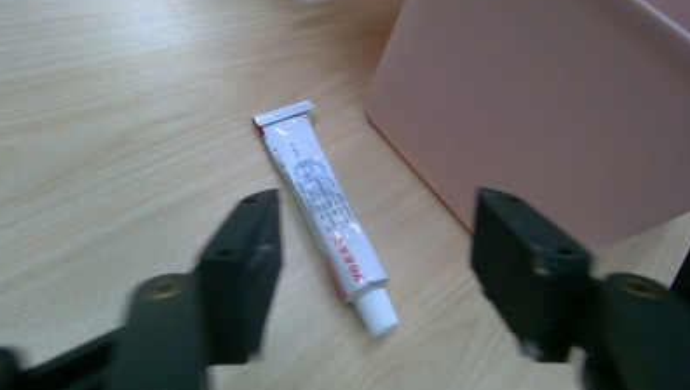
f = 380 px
**Question:** Compute the depth of pixel (166,206) in camera coordinates.
**Answer:** 6.7in

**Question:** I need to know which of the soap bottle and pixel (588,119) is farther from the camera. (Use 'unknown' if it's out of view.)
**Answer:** unknown

